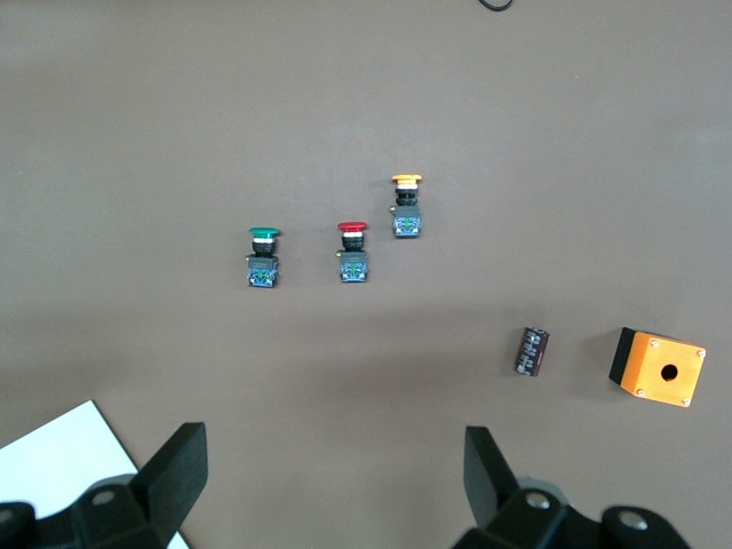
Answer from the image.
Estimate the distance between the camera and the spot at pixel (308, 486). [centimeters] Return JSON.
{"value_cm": 65.0}
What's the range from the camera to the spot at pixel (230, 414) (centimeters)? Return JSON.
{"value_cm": 64.2}
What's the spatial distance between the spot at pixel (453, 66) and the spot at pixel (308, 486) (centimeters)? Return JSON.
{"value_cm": 62.3}
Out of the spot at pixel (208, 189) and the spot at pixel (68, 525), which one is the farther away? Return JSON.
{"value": "spot at pixel (208, 189)"}
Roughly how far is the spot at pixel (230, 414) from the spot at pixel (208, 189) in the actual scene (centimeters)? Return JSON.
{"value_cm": 32.4}
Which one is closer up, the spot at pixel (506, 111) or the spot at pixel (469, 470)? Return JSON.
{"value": "spot at pixel (469, 470)"}
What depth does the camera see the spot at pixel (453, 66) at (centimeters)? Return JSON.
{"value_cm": 57.8}
